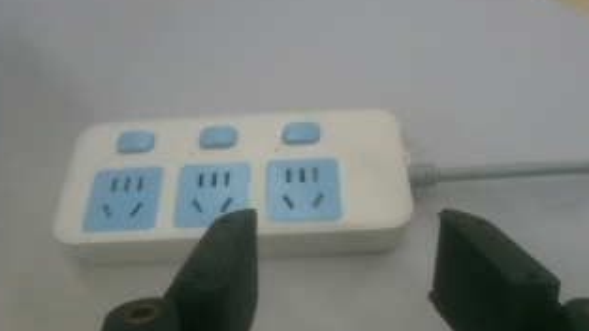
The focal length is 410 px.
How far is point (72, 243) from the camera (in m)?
0.183
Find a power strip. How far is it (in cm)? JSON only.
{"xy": [307, 168], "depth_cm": 19.7}
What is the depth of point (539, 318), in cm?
7.1
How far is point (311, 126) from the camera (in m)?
0.207
